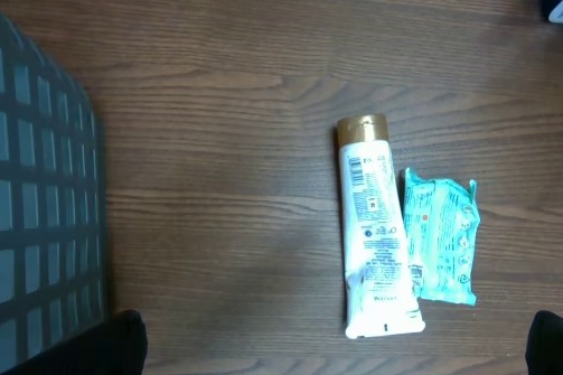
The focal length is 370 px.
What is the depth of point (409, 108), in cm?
38.3
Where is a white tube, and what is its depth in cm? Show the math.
Location: (382, 306)
Edges: (364, 117), (386, 334)
Apparent size = sqrt((386 - 364)^2 + (334 - 117)^2) = 218 px
True size ≈ 20.6 cm
Depth = focal length * true size / apparent size = 370 * 20.6 / 218 = 35.0 cm
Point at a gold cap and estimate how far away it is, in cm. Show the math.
Location: (359, 129)
Edges: (338, 133), (386, 126)
Apparent size = sqrt((386 - 338)^2 + (133 - 126)^2) = 49 px
True size ≈ 4.6 cm
Depth = focal length * true size / apparent size = 370 * 4.6 / 49 = 34.7 cm
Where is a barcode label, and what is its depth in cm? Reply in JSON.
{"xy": [355, 162], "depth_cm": 33.2}
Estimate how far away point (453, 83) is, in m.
0.390
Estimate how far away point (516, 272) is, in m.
0.392
